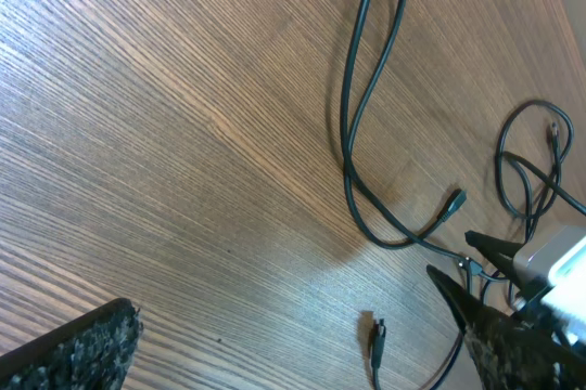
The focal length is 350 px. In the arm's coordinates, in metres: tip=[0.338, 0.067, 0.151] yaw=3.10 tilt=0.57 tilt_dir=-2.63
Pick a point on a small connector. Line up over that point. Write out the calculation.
Small connector: pixel (458, 196)
Going straight down, the gripper lands at: (189, 208)
Offset right in the picture ≈ 0.273 m
Offset up in the picture ≈ -0.011 m (as if seen from straight overhead; perspective puts the point's pixel above the landing spot)
Picture right, in the arm's axes = (cos(yaw), sin(yaw)) = (cos(3.10), sin(3.10)) = (-0.999, 0.042)
Picture up, in the arm's axes = (-sin(yaw), cos(yaw)) = (-0.042, -0.999)
Move = offset right × picture right + offset up × picture up = 0.273 × (-0.999, 0.042) + (-0.011) × (-0.042, -0.999) = (-0.272, 0.022) m
New position = tip + move = (0.338, 0.067) + (-0.272, 0.022) = (0.066, 0.089) m
Distance to move = √((-0.272)² + 0.022²) = 0.273 m
Already lined up (within 0.02 m)? 0.273 ≥ 0.02, so no
